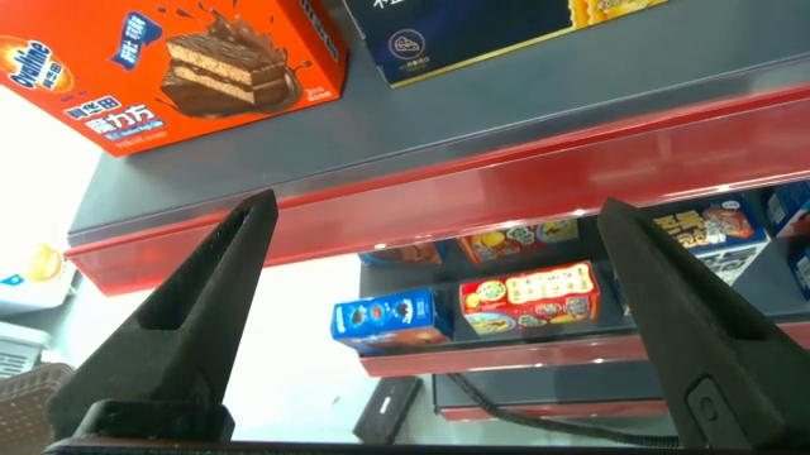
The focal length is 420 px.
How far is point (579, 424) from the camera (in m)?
0.822
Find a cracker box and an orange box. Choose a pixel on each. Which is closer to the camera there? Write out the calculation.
Cracker box: pixel (547, 296), depth ≈ 45.5 cm
Orange box: pixel (156, 71), depth ≈ 20.8 cm
Compare the depths: 20.8 < 45.5
Closer: orange box
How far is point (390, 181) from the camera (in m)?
0.197
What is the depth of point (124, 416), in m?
0.064
